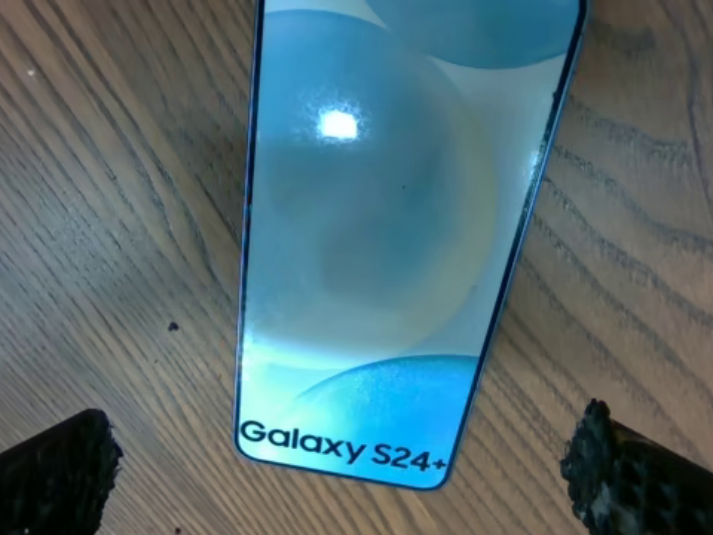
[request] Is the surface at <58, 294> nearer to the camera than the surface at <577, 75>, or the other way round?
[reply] The surface at <577, 75>.
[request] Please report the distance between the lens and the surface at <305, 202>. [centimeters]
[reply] 13.2 cm.
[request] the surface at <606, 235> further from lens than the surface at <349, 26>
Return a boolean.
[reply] True
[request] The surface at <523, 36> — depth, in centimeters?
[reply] 11.3 cm.
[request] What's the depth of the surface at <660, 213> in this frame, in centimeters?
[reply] 13.7 cm.
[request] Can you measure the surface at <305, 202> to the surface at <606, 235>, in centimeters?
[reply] 8.8 cm.
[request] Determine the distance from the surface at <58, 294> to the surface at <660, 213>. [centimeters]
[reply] 19.0 cm.
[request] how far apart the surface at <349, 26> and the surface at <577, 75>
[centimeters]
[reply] 6.1 cm.
